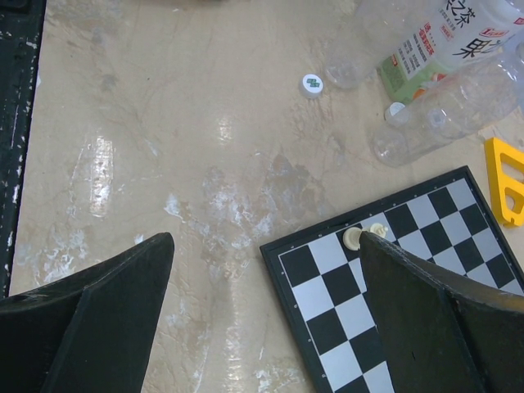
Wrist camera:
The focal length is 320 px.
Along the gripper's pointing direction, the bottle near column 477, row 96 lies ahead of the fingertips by 175 millimeters.
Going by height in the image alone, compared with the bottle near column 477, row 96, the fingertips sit lower.
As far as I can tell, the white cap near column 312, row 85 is 417 millimeters from the camera.
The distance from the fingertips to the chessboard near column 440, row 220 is 333 millimeters.
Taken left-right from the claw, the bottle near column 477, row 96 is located 190 millimeters to the right.
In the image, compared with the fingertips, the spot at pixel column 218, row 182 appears higher.
